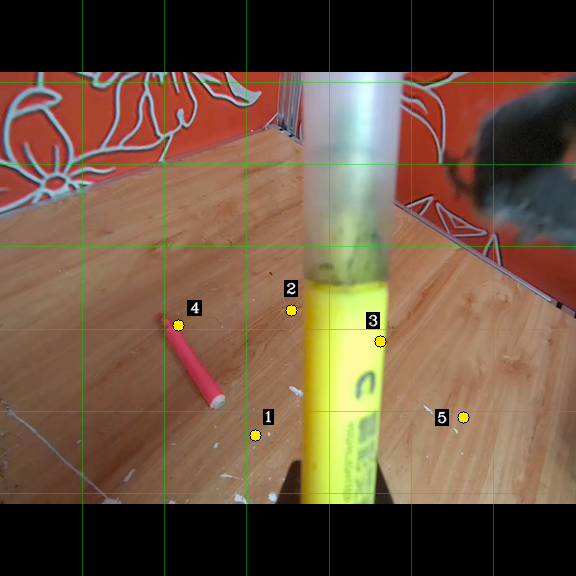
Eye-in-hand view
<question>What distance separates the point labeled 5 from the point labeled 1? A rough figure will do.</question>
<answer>about 22 centimetres</answer>
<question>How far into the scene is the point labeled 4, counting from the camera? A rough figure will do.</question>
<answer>about 37 centimetres</answer>
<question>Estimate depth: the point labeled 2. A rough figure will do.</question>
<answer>about 40 centimetres</answer>
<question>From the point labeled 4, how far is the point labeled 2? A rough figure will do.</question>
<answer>about 13 centimetres</answer>
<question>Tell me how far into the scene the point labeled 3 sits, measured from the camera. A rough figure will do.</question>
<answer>about 5 centimetres</answer>
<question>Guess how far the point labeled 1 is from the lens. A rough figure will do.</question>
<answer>about 30 centimetres</answer>
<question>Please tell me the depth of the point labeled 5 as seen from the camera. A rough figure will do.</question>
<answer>about 33 centimetres</answer>
